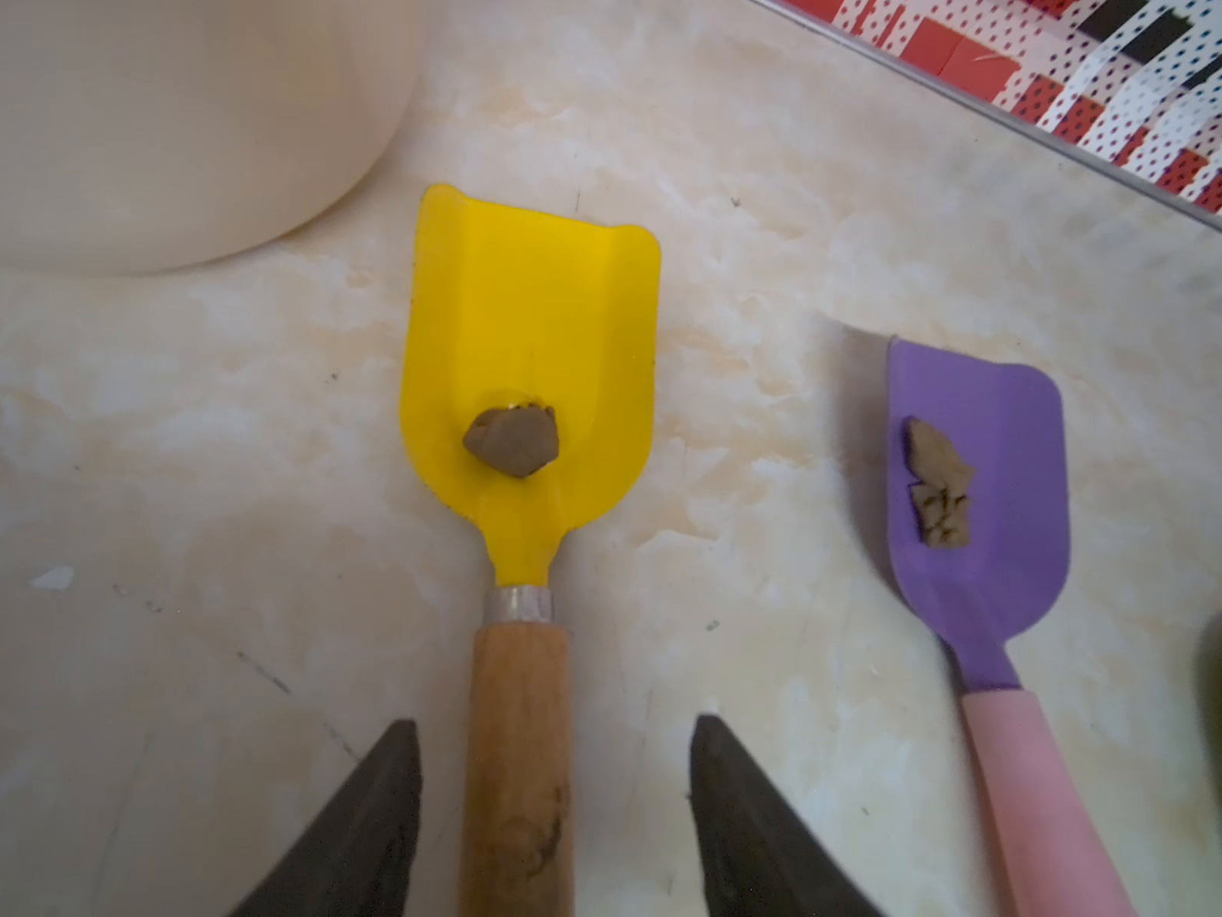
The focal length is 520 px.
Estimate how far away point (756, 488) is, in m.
0.16
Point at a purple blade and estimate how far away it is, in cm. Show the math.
Position in the image: (981, 590)
Opposite edges: (976, 359), (980, 690)
Size in the image = √((980 − 976)² + (690 − 359)²) = 331 px
Actual size ≈ 10.0 cm
Distance = focal length × actual size ÷ size in the image = 520 × 10.0 ÷ 331 = 15.7 cm
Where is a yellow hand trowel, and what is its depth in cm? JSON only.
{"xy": [532, 326], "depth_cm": 14.7}
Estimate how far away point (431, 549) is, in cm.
13.2
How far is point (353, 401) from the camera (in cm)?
14.0
